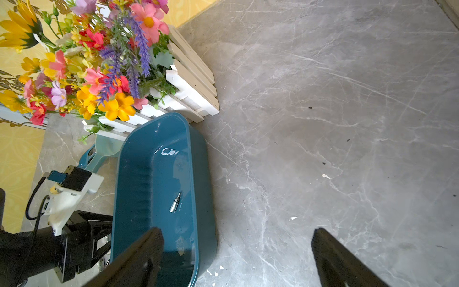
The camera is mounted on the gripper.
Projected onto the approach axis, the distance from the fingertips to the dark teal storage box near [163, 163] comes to 22 cm.
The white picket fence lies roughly 23 cm from the fingertips.
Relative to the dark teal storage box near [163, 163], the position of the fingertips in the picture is lower.
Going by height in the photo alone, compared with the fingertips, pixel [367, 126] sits higher.
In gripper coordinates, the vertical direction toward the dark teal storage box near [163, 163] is down.
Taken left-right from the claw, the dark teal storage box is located 15 cm to the left.
